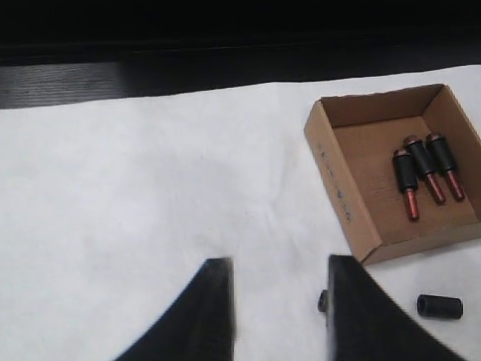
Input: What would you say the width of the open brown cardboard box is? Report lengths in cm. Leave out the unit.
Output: 15.9
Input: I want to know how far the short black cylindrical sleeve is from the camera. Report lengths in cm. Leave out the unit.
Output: 41.4
